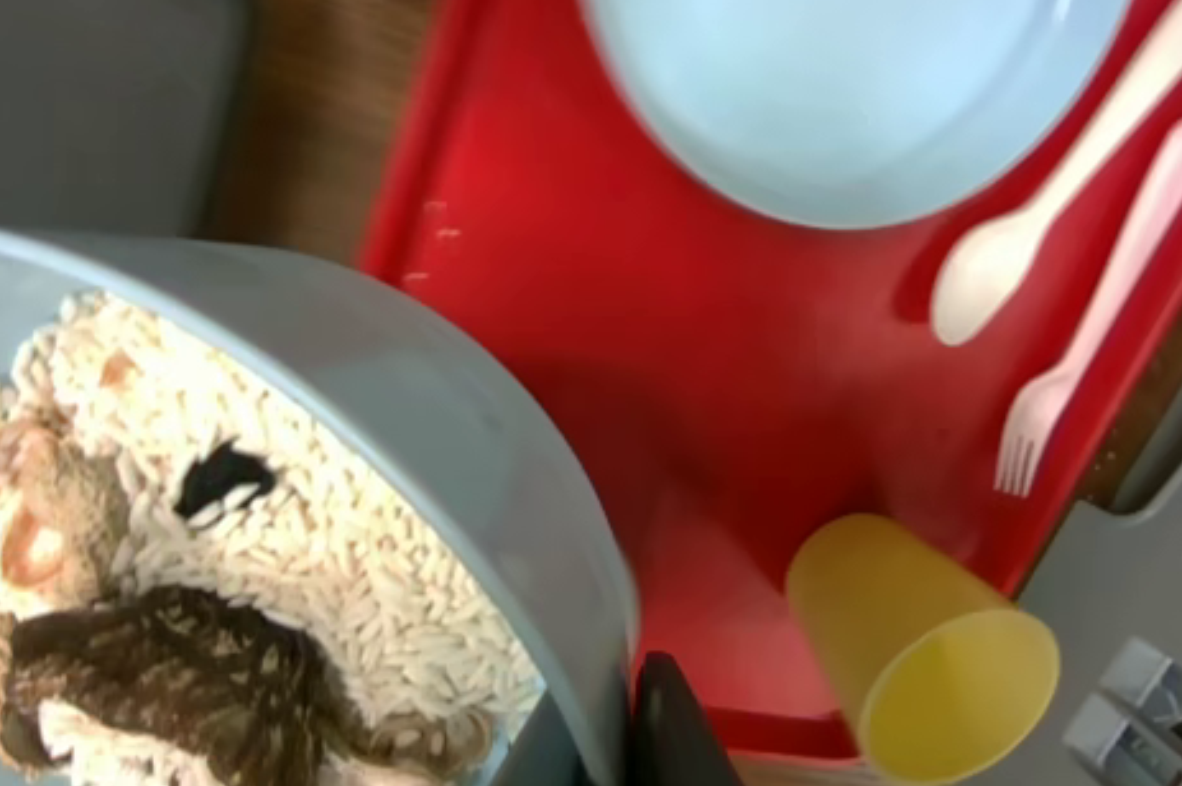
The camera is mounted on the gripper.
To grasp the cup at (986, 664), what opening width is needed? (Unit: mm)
Approx. 67 mm
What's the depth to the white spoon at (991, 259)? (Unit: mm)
Approx. 296 mm
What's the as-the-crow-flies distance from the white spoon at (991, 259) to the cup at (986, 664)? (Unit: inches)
Approx. 5.7 in
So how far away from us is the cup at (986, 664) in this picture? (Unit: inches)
Approx. 11.4 in
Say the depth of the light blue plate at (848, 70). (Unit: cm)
Approx. 26.6 cm
